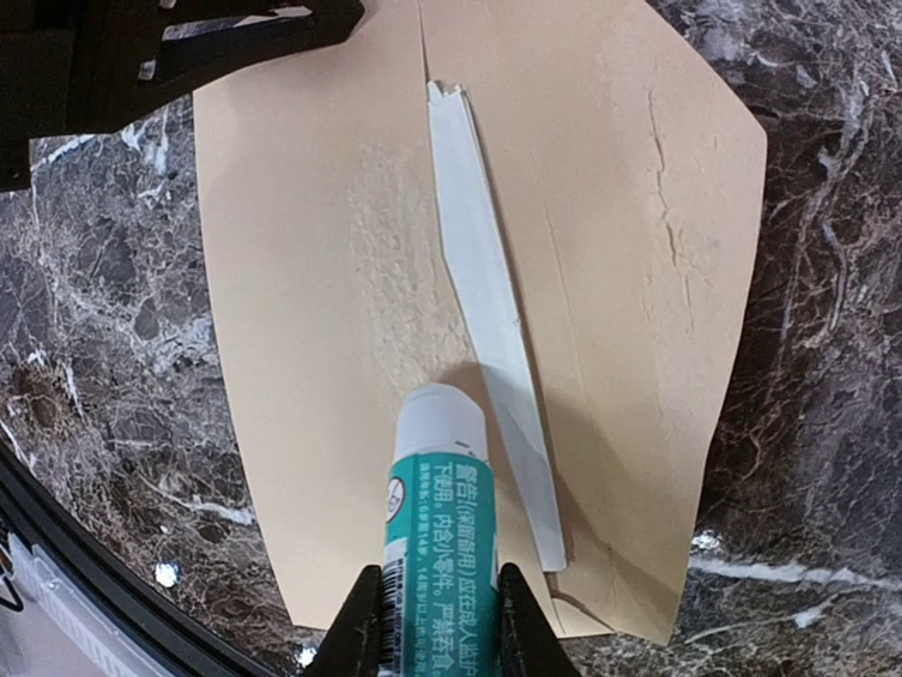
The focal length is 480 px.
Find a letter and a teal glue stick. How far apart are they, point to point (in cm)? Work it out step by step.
Letter: pixel (486, 325), depth ≈ 11.8 cm
Teal glue stick: pixel (440, 535), depth ≈ 8.4 cm
Offset in the image plane ≈ 4.1 cm
Depth offset = 11.8 - 8.4 = 3.4 cm
Total distance = sqrt(offset in the image plane^2 + depth offset^2) = sqrt(4.1^2 + 3.4^2) = 5.3 cm
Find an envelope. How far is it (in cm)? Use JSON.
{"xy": [296, 310], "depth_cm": 13.8}
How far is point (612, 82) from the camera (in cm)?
10.4
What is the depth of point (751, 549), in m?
0.100
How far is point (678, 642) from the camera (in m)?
0.107
